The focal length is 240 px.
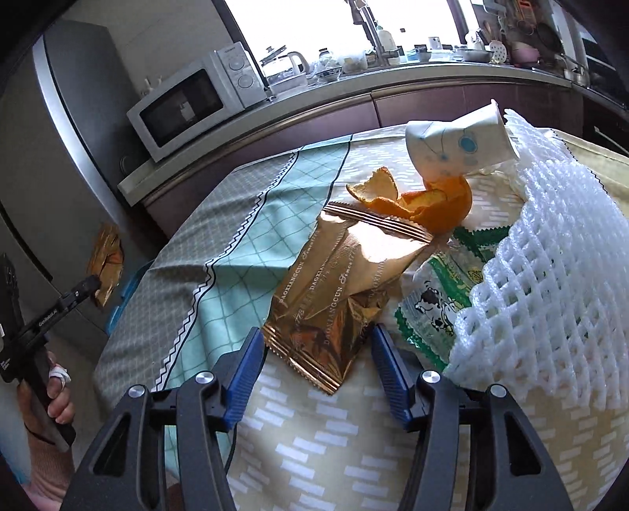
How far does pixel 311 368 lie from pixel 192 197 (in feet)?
2.09

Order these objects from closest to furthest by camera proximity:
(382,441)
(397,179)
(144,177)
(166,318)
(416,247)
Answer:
(382,441) → (416,247) → (166,318) → (397,179) → (144,177)

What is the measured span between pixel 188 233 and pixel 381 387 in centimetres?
30.6

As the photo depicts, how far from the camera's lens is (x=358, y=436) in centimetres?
9.2

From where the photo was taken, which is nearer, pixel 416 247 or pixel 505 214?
pixel 416 247

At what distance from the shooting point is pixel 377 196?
19.5 centimetres

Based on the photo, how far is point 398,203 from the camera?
167 mm

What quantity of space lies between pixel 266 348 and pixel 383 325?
7.1cm

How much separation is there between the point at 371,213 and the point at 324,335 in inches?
3.08

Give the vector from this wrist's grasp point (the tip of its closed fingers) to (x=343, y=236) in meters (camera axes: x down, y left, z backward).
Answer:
(-0.057, -0.015, -0.011)

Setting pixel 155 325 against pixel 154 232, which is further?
pixel 154 232

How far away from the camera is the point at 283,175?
1.030 ft

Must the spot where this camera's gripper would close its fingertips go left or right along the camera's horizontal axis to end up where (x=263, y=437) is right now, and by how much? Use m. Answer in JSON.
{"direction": "left", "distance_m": 0.028}

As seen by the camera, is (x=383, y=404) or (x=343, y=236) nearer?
(x=383, y=404)

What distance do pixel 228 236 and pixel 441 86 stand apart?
0.74 metres

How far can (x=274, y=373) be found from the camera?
128mm

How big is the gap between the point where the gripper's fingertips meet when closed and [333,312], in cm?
1.8

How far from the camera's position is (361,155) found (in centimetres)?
28.2

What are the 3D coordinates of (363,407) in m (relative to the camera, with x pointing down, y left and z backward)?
(0.065, -0.023, -0.101)

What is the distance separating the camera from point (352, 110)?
1.720ft

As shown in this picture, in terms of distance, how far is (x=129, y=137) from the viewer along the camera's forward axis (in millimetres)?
573

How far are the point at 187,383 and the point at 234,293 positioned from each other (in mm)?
121

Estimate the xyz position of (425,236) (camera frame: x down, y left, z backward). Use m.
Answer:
(-0.020, -0.060, -0.123)

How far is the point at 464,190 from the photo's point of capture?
134mm

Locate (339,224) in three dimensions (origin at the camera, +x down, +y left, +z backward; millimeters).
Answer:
(-29, -14, -146)

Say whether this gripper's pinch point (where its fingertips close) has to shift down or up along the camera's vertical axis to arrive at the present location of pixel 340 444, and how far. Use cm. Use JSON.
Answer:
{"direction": "down", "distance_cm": 4.4}

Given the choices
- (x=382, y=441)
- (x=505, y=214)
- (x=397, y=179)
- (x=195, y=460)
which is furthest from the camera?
(x=397, y=179)
